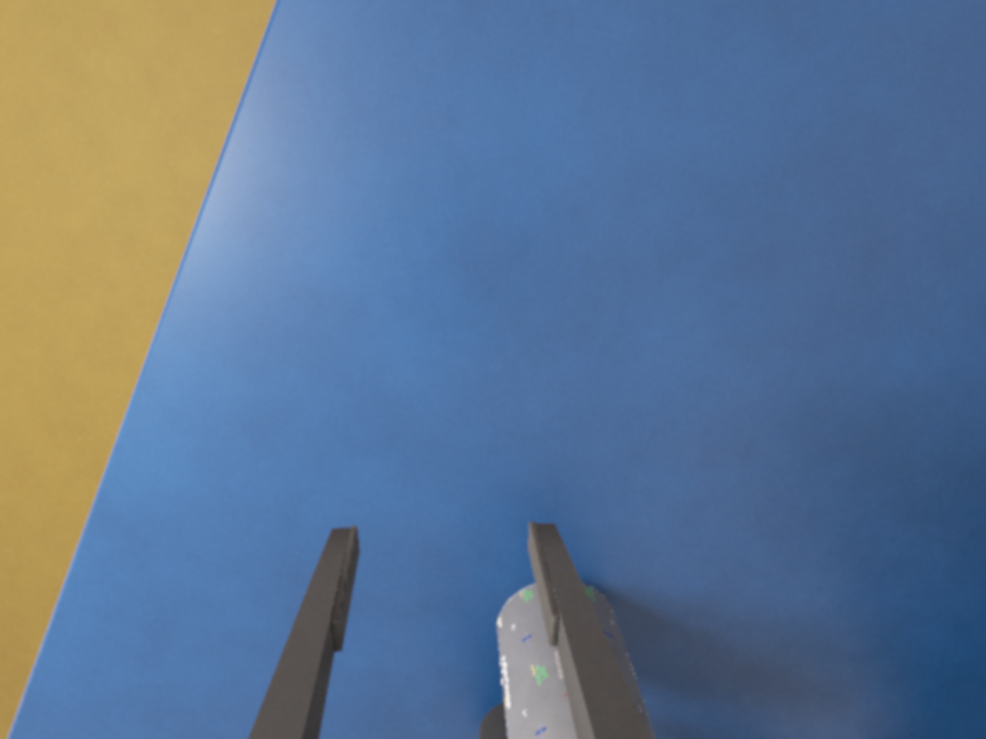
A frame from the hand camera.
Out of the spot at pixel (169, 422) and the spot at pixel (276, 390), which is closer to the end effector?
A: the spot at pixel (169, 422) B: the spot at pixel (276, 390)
B

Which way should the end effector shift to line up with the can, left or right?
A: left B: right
B

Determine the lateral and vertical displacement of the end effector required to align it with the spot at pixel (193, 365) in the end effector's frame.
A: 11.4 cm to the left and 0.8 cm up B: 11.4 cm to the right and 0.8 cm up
A

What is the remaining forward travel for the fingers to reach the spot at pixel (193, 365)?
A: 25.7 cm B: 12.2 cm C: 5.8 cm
B

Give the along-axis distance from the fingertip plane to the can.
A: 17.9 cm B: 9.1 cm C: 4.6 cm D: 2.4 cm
C

